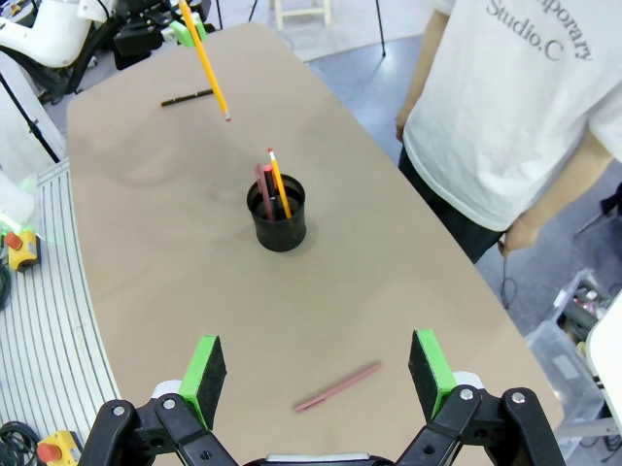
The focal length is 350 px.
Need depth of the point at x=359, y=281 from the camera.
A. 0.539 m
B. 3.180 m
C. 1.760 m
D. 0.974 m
A. 0.539 m
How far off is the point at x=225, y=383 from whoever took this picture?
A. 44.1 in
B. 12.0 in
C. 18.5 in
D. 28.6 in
C. 18.5 in
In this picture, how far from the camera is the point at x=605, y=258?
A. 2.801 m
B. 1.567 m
B. 1.567 m
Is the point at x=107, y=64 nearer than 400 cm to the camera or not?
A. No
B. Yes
B. Yes
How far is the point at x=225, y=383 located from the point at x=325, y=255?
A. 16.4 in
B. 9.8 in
B. 9.8 in
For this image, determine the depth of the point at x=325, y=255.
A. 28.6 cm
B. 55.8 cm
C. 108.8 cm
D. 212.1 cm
B. 55.8 cm
